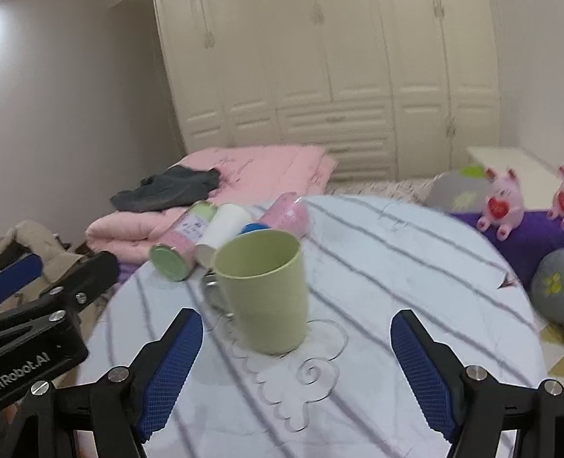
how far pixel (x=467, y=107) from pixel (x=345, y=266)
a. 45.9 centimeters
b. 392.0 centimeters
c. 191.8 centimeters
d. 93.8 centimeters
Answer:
c.
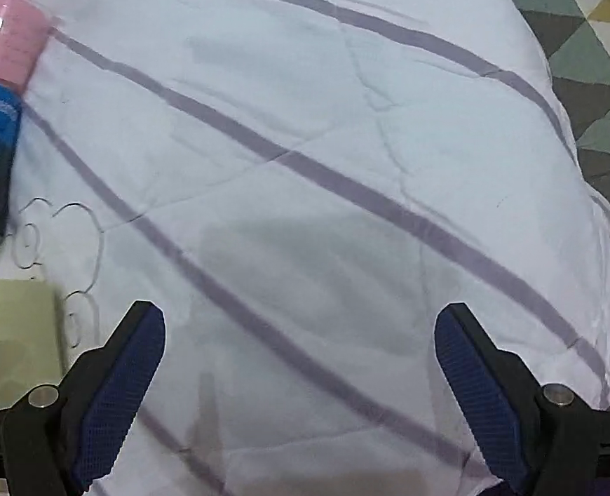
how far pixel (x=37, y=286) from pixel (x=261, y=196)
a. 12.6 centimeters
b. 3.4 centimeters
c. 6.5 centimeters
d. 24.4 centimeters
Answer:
a.
